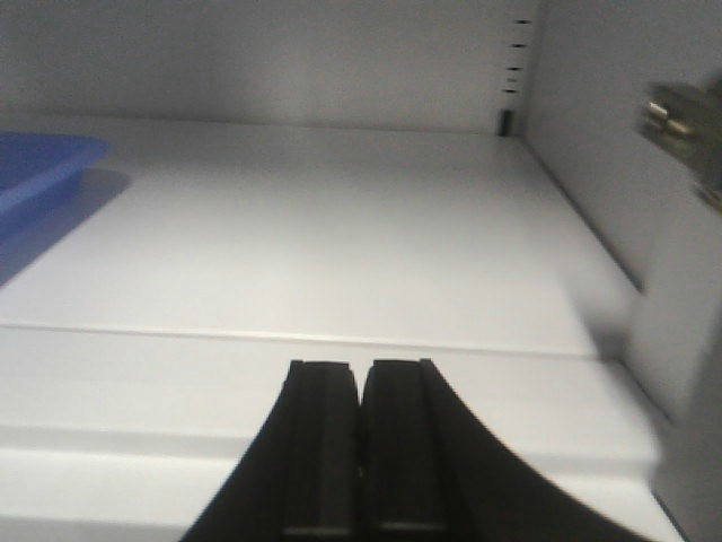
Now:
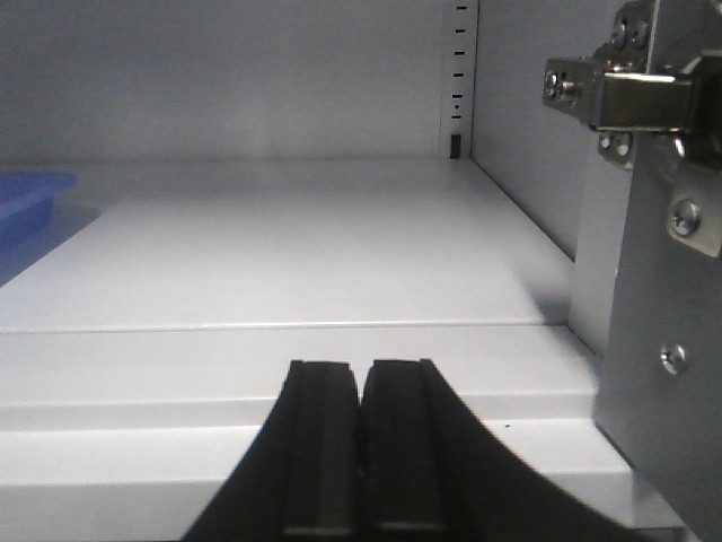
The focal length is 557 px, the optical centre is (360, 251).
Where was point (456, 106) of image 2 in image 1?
[510, 80]
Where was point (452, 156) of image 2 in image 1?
[500, 134]
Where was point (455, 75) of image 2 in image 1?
[513, 45]
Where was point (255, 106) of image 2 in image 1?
[294, 65]
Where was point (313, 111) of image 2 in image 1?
[355, 74]
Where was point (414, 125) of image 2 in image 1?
[462, 97]
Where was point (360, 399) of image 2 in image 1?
on the gripper
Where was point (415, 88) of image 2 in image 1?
[468, 57]
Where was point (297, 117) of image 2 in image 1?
[338, 81]
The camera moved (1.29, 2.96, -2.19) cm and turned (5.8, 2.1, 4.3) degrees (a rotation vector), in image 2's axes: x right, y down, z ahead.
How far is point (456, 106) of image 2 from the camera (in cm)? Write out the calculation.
Match in image 1: (510, 80)
Lens distortion: small
With the camera's turn undone = (510, 80) rotated by (-5.8, -2.1, -4.3) degrees = (474, 132)
Shift in y = 132 - 106 = 26 px
Pixels from centre = 132 - 251 = -119 px
Depth = (focal length * move down - pixels from centre * move ahead) / shift = (557 * 2.96 - (-119) * (-2.19)) / 26 = (1648.72 - 260.61) / 26 = 1388.11 / 26 = 53.4 cm
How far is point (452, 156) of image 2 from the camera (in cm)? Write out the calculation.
Match in image 1: (500, 134)
Lens distortion: small
With the camera's turn undone = (500, 134) rotated by (-5.8, -2.1, -4.3) degrees = (470, 183)
Shift in y = 183 - 156 = 27 px
Pixels from centre = 183 - 251 = -68 px
Depth = (focal length * move down - pixels from centre * move ahead) / shift = (557 * 2.96 - (-68) * (-2.19)) / 27 = (1648.72 - 148.92) / 27 = 1499.8 / 27 = 55.5 cm
